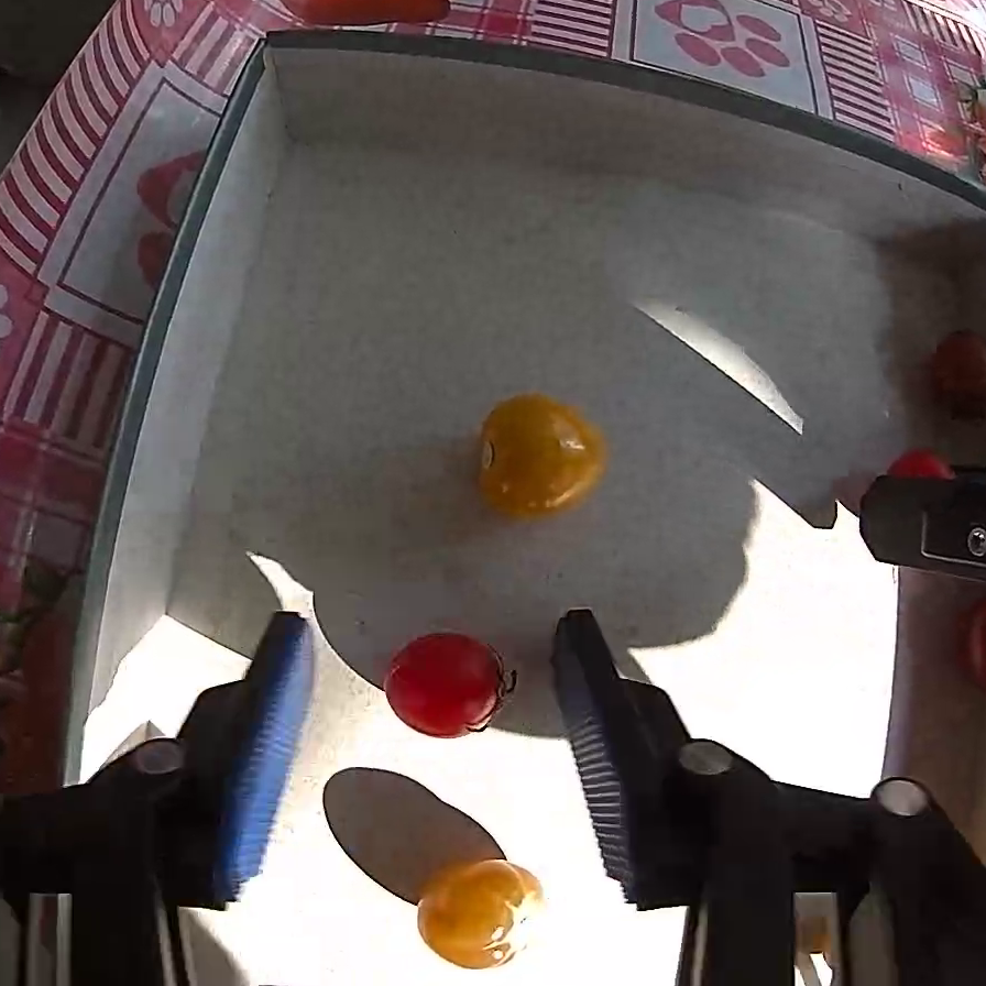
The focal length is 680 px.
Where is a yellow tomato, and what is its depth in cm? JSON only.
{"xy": [539, 453], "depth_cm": 12.1}
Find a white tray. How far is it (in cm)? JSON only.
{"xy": [383, 231], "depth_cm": 15.7}
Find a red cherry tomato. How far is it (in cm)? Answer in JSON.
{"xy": [446, 685], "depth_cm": 11.4}
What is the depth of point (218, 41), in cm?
15.8
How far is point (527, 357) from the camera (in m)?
0.148
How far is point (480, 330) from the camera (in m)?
0.150
